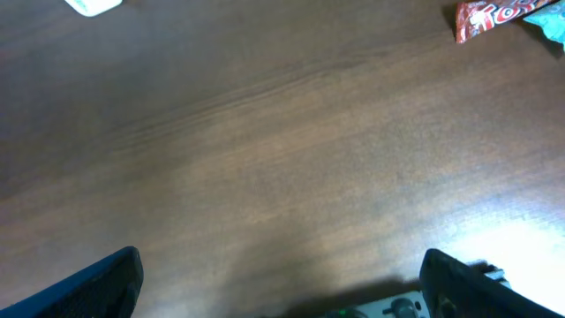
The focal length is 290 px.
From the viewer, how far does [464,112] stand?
39.6 centimetres

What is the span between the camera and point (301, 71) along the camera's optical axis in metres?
0.450

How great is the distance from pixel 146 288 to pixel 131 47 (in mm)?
416

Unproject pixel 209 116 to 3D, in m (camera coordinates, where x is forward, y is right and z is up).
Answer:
(0.466, -0.114, 0.068)

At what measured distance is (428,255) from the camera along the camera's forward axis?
92 mm

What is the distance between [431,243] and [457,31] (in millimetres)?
303

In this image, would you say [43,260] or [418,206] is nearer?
[418,206]

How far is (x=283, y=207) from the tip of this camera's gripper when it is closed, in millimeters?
328

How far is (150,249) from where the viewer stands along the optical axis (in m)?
0.448

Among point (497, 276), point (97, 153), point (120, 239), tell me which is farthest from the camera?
point (97, 153)

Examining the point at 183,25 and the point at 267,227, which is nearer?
the point at 267,227

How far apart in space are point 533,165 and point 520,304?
1.366 feet

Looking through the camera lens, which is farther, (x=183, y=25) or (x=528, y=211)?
(x=183, y=25)

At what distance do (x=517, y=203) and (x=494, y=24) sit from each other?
24.7cm

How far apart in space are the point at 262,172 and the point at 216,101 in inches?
5.61

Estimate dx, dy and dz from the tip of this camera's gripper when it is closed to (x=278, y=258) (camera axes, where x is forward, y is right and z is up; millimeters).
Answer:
(315, -2, -109)

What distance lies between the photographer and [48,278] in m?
0.473

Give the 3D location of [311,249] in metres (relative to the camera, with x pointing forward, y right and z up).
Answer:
(0.403, 0.044, -0.129)

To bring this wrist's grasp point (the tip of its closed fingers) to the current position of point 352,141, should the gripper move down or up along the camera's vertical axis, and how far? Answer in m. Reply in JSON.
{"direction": "up", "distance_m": 0.058}

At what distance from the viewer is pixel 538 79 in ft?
1.266

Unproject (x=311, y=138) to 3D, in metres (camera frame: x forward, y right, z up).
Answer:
(0.430, 0.047, 0.030)

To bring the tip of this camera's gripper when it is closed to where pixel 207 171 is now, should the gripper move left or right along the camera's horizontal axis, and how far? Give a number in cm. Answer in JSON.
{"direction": "left", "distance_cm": 11.4}

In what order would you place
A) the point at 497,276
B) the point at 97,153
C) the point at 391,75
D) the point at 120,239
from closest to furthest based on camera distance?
the point at 497,276, the point at 391,75, the point at 120,239, the point at 97,153

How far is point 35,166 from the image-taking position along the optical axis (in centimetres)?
51.4

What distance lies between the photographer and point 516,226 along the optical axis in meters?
0.361

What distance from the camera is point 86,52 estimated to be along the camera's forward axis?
0.537 m

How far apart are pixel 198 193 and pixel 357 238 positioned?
24.7 centimetres
